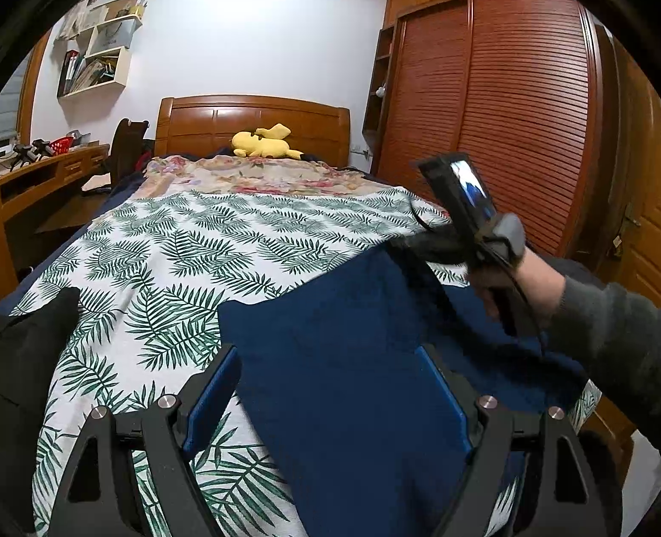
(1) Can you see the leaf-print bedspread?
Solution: Yes.
